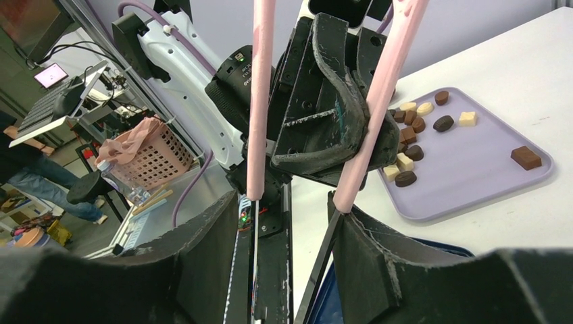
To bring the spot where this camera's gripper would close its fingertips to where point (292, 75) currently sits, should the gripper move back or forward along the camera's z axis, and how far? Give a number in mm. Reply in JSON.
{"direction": "forward", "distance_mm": 32}

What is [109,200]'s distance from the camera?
2.185 m

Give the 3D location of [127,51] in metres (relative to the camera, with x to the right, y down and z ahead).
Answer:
(-0.204, -0.144, 0.375)

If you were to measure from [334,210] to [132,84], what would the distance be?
82.4cm

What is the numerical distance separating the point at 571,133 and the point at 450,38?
0.417 metres

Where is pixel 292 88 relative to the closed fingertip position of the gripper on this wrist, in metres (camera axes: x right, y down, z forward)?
(0.006, -0.063, 0.031)

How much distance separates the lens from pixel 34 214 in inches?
152.34

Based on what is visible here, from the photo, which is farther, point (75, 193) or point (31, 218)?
point (31, 218)

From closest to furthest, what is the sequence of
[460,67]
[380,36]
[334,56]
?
1. [334,56]
2. [380,36]
3. [460,67]

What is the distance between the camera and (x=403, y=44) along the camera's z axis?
0.096 metres

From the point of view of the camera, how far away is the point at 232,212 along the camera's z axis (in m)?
0.130

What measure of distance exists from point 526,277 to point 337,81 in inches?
4.36

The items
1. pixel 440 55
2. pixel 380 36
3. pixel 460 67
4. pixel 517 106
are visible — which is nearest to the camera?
pixel 380 36

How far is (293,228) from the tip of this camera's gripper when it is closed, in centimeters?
42.2

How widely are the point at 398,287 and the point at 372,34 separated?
170 mm

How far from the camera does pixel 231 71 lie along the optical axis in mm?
260

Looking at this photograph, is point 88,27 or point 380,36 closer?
point 380,36

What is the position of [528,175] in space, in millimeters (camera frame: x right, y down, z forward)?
(345, 18, 411)

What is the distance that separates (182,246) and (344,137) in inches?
2.65

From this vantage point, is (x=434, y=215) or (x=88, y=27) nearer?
(x=434, y=215)

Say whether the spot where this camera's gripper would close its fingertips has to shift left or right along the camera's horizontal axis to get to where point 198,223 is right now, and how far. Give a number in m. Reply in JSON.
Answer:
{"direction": "left", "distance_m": 0.028}

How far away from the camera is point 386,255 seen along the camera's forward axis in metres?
0.069

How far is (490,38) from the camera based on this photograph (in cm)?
74.2

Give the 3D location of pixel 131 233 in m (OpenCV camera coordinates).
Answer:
(-0.441, 0.202, 0.834)

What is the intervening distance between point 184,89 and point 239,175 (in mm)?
183

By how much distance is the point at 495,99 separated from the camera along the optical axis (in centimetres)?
54.9

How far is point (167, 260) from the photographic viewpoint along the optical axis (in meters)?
0.063
